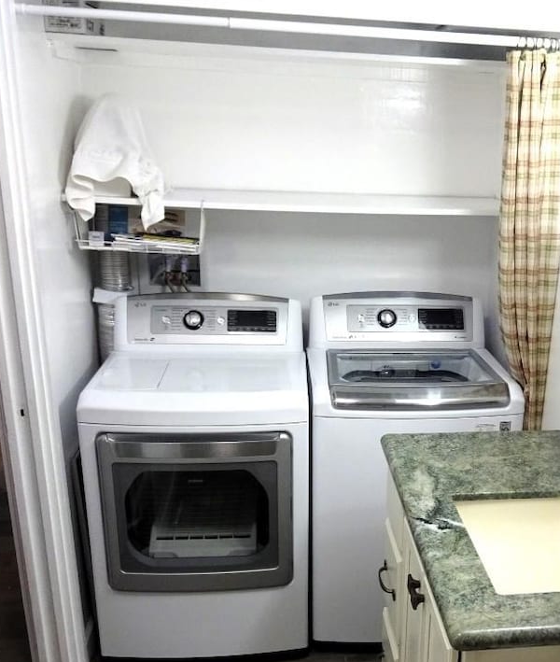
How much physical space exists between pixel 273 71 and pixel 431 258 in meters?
0.90

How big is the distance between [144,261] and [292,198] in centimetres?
63

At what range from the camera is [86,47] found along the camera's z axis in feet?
6.90

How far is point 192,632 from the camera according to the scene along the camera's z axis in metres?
2.08

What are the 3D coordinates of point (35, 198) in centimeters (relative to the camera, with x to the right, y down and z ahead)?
(-67, -37, 178)

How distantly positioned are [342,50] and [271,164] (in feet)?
1.52

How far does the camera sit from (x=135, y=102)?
2283 millimetres

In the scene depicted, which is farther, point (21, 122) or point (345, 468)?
point (345, 468)

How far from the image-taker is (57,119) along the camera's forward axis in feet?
6.54

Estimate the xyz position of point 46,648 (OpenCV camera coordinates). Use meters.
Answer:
(-0.74, 1.00, 2.03)

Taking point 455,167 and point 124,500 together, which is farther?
point 455,167

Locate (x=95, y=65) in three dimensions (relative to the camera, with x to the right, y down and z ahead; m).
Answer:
(-0.64, -0.92, 2.24)

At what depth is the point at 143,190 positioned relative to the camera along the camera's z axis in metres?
2.06

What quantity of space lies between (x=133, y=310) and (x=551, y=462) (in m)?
1.44

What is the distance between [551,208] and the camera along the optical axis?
6.22 feet

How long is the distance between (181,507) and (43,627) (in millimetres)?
562

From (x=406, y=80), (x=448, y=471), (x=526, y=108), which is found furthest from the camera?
(x=406, y=80)

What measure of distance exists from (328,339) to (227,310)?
374 mm

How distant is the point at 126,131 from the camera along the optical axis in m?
2.11

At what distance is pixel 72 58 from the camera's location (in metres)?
2.12

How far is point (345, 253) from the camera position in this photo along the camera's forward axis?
2.47 metres

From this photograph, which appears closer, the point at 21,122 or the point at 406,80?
the point at 21,122

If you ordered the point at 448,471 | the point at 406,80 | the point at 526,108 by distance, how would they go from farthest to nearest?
the point at 406,80 → the point at 526,108 → the point at 448,471
